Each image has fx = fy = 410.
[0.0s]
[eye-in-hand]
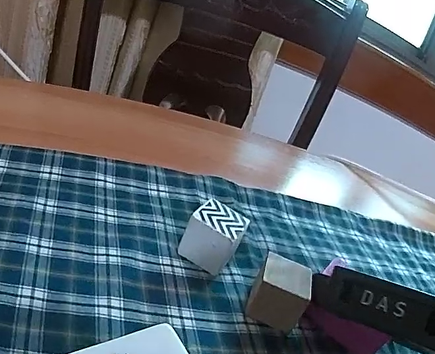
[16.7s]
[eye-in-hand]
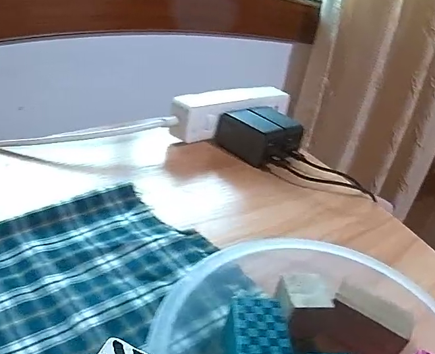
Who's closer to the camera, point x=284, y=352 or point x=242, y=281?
Point x=284, y=352
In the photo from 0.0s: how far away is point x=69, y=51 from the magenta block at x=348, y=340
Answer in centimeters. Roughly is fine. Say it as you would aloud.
Fifty-seven centimetres
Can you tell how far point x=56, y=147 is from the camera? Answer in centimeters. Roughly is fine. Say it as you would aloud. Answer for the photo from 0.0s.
Thirty-one centimetres
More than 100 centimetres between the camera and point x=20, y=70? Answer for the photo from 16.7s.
No
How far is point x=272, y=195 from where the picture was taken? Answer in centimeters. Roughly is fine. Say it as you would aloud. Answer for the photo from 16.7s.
Forty centimetres
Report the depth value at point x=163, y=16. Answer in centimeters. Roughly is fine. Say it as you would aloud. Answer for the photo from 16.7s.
Seventy-seven centimetres
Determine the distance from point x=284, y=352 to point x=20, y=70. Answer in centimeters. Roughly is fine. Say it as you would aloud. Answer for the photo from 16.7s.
Sixty-seven centimetres
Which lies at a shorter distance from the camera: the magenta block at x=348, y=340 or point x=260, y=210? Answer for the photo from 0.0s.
The magenta block at x=348, y=340
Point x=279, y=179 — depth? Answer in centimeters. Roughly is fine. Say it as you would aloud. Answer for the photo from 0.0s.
Forty-one centimetres
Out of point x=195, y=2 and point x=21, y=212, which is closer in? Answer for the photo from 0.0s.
Point x=21, y=212
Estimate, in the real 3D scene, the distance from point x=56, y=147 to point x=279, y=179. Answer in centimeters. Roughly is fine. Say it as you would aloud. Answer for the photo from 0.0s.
Twenty-two centimetres
